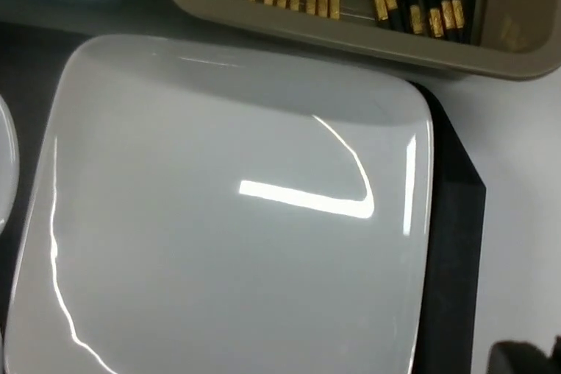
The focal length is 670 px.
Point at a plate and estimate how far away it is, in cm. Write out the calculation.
Pixel: (216, 306)
Endpoints: (29, 218), (422, 276)
Span in the image = √((422 - 29)² + (276 - 218)²) = 397 px
Physical span ≈ 23.2 cm
Distance = focal length · physical span / span in the image = 670 · 23.2 / 397 = 39.2 cm
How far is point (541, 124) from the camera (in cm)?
44.3
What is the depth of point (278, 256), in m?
0.400
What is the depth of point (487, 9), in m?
0.428
